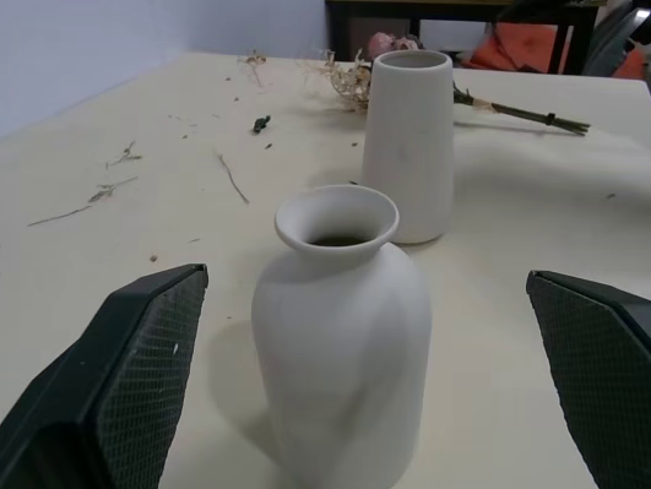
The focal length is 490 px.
camera to pixel [172, 240] distance pls
(in m) Leave out the unit.
=> 0.394
Where in the image can you see the squat vase?
=> [340, 362]
which is nearer, pixel [186, 159] or pixel [444, 255]
=> pixel [444, 255]
